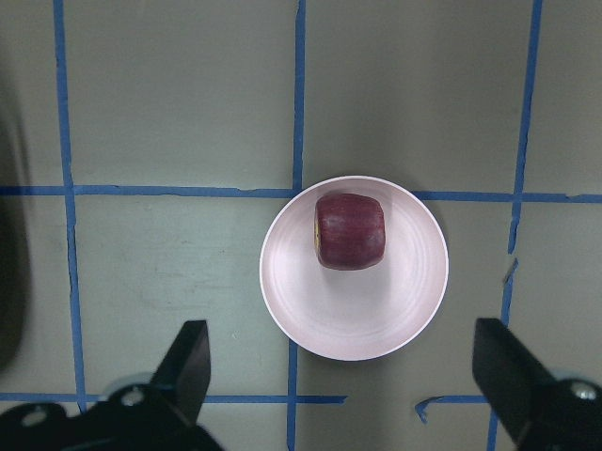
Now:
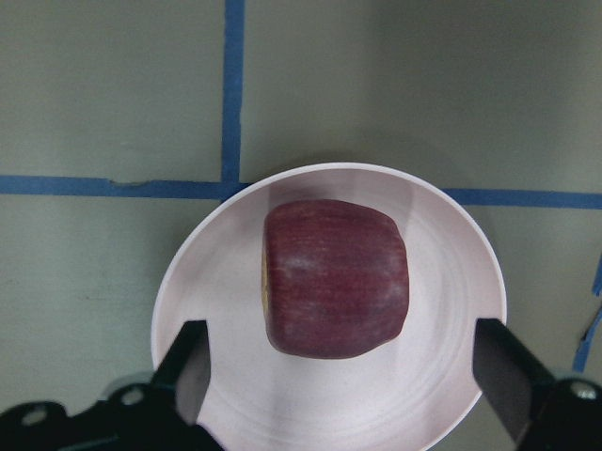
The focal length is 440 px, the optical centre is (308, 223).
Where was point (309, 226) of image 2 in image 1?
[337, 203]
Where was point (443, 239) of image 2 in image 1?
[410, 216]
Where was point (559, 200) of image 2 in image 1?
[479, 197]
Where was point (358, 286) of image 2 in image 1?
[360, 227]
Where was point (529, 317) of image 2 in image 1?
[470, 267]
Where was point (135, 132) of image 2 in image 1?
[251, 164]
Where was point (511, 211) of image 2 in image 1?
[451, 203]
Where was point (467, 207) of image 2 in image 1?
[424, 200]
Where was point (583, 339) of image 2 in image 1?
[506, 282]
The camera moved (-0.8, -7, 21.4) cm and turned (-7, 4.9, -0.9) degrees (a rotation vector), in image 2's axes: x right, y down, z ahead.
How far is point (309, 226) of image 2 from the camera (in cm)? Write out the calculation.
In image 1: (337, 203)
Lens distortion: small
Without the rotation = (337, 203) rotated by (7, -4.9, 0.9) degrees = (300, 149)
Shift in y = 149 - 226 = -77 px
Pixels from centre = 149 - 223 = -74 px
Depth = (focal length × move down - pixels from centre × move ahead) / shift = (440 × (-7) - (-74) × 21.4) / (-77) = (-3080 - (-1583.6)) / (-77) = -1496.4 / (-77) = 19.4 cm
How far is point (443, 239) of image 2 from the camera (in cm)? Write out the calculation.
In image 1: (410, 216)
Lens distortion: small
Without the rotation = (410, 216) rotated by (7, -4.9, 0.9) degrees = (372, 164)
Shift in y = 164 - 239 = -75 px
Pixels from centre = 164 - 223 = -59 px
Depth = (focal length × move down - pixels from centre × move ahead) / shift = (440 × (-7) - (-59) × 21.4) / (-75) = (-3080 - (-1262.6)) / (-75) = -1817.4 / (-75) = 24.2 cm
